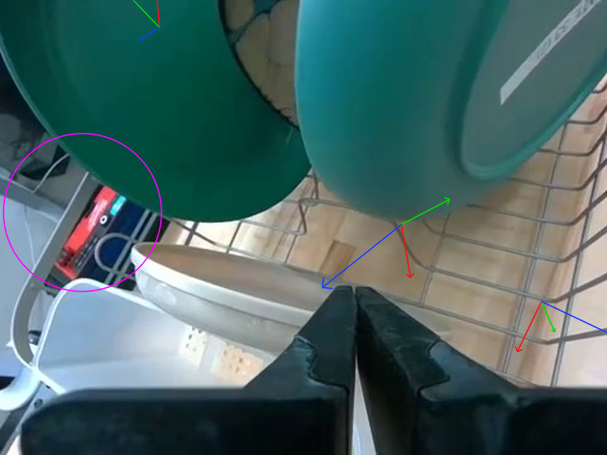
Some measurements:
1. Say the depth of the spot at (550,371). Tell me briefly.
Looks like 25.4 centimetres.
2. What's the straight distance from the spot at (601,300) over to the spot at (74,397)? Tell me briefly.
Somewhere around 30.9 centimetres.
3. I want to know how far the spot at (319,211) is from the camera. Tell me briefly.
Roughly 36.9 centimetres from the viewpoint.
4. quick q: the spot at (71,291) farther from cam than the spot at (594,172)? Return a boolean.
false
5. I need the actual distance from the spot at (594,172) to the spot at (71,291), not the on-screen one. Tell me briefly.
approx 35.3 centimetres
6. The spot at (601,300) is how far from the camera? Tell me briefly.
Looks like 25.6 centimetres.
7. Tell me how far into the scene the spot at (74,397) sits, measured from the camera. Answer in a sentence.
It's about 3.5 centimetres away.
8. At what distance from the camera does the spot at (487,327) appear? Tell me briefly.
27.6 centimetres from the camera.
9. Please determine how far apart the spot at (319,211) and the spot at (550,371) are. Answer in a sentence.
I'd say 21.2 centimetres.
